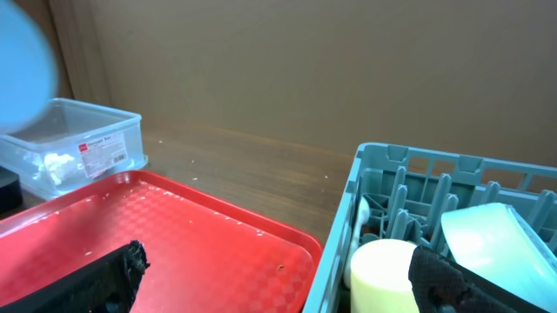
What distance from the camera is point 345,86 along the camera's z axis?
58.4cm

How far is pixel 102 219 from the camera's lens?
40.7cm

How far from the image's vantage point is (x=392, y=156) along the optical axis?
41.7 cm

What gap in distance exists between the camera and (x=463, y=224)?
0.235m

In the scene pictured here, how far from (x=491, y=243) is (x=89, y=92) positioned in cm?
110.9

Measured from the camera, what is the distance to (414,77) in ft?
1.705

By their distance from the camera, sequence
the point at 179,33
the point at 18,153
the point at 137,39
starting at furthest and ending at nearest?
the point at 137,39
the point at 179,33
the point at 18,153

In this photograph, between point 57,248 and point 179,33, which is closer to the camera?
point 57,248

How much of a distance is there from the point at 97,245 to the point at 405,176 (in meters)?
0.424

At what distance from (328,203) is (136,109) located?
74.0 centimetres

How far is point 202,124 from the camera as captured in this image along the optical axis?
0.804 m

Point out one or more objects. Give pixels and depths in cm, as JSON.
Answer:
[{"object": "tub", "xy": [79, 143], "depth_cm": 43.9}, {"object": "red tray", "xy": [175, 235], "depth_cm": 38.0}, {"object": "yellow cup", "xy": [387, 274], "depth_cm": 19.5}]

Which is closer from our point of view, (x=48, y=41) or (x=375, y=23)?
(x=375, y=23)

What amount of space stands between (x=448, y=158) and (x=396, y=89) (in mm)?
203

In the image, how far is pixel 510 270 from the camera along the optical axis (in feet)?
0.652

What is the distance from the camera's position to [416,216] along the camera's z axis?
39.1cm

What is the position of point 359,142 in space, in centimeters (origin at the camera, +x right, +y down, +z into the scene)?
(18.0, -2.9, 61.3)

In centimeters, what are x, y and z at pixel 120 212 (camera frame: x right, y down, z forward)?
(-23.4, 8.6, 42.3)
